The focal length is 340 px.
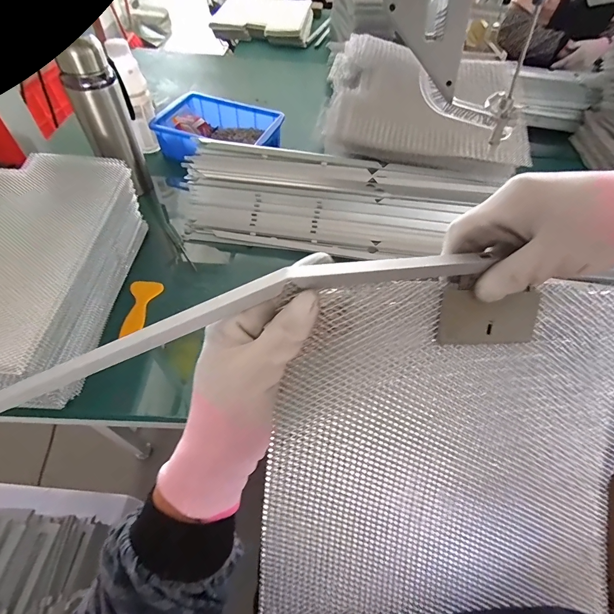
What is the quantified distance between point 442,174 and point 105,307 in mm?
601

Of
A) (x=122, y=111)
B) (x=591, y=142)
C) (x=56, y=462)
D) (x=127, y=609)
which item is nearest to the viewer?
(x=127, y=609)

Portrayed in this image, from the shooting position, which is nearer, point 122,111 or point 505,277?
point 505,277

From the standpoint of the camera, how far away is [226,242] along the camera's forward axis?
0.599m

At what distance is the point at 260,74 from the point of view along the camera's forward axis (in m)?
1.021

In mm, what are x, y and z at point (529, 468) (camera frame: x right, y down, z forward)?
(226, 164, 345)

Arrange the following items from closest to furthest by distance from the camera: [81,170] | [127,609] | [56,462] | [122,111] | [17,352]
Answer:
[127,609], [17,352], [81,170], [122,111], [56,462]

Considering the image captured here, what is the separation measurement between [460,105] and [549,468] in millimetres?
358

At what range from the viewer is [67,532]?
0.537 meters

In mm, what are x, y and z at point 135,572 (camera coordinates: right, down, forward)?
(-98, 152, 194)

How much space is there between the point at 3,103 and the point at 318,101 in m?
0.748

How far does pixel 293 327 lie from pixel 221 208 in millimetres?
477

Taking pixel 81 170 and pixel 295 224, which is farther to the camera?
pixel 295 224

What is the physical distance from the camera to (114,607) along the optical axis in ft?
0.637

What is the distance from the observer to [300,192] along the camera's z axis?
604 millimetres

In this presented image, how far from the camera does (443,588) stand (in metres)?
0.314

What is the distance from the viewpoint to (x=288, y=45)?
1144mm

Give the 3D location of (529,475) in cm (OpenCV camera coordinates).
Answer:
(22.6, 17.1, 34.5)

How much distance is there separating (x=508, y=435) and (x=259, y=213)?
0.494m

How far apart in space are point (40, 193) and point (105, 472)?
108.5 cm

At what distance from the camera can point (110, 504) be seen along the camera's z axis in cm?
78.6

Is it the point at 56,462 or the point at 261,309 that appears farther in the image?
the point at 56,462

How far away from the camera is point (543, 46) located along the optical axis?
121.5cm
